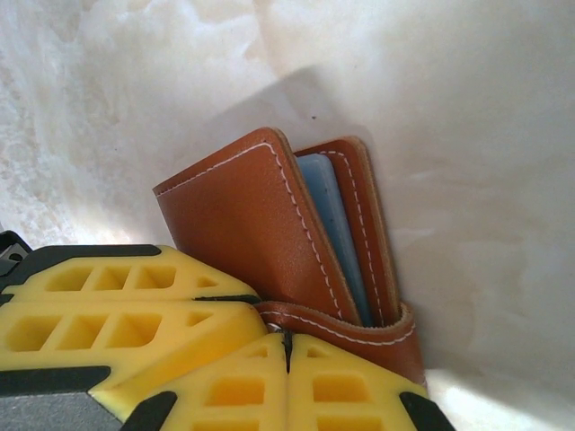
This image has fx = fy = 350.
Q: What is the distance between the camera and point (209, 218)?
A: 10.0 cm.
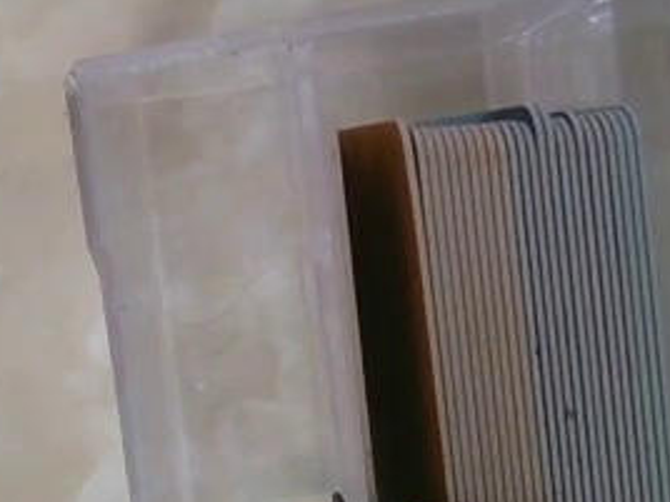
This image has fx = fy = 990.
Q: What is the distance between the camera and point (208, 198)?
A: 17.0 cm.
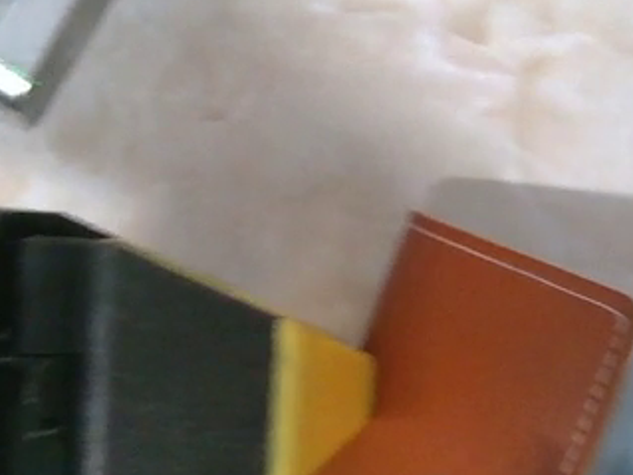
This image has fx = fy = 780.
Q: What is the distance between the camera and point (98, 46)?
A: 28.6 cm.
